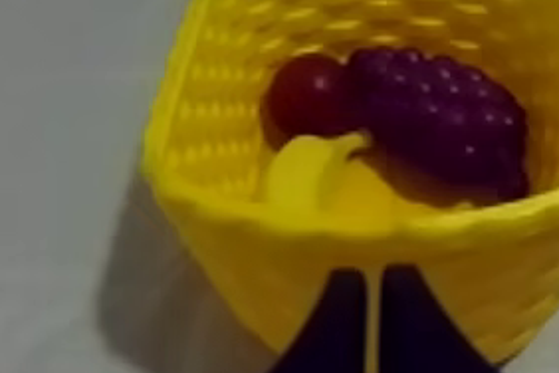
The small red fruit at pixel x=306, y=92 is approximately 44mm in width.
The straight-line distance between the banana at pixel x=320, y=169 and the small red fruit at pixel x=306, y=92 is 52mm.
